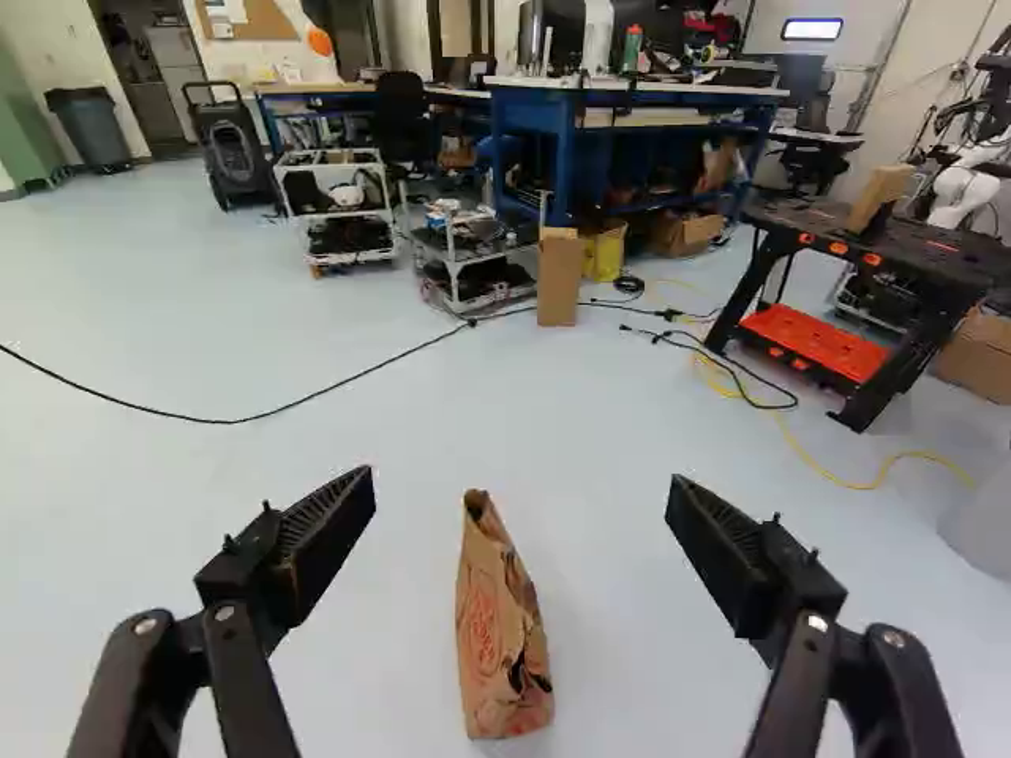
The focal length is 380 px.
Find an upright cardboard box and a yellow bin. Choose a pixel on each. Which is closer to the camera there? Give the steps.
Upright cardboard box: at (559, 283), depth ≈ 182.0 cm
Yellow bin: at (604, 253), depth ≈ 224.9 cm
Depths: 182.0 < 224.9
Closer to the camera: upright cardboard box
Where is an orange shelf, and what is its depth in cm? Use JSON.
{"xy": [814, 341], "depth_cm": 160.6}
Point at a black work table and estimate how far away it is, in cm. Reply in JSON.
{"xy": [863, 253], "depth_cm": 117.0}
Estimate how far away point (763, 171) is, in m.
4.098
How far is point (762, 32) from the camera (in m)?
4.167
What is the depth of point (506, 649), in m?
0.624
